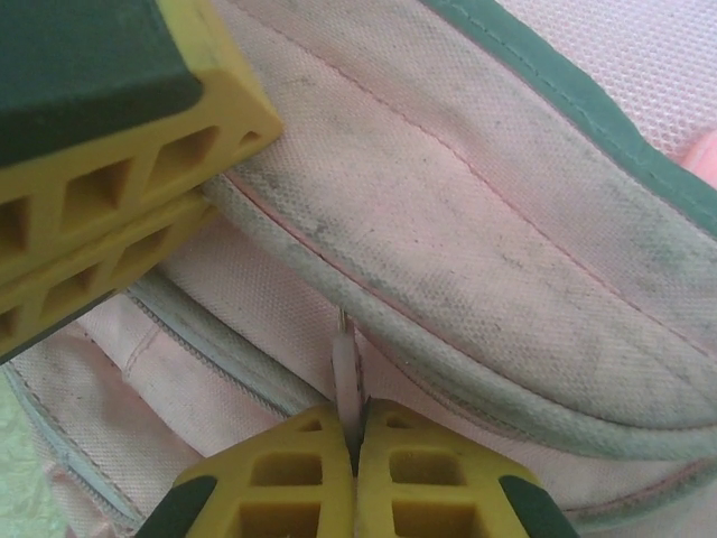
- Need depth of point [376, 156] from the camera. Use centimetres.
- Close to 7.6 centimetres.
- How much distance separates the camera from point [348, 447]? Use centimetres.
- Somewhere near 7.7 centimetres.
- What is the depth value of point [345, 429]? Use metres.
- It's 0.079 metres away.
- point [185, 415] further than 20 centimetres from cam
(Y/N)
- N.
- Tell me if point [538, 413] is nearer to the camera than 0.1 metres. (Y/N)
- Y.
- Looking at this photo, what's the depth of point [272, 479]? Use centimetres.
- 7.3 centimetres from the camera.
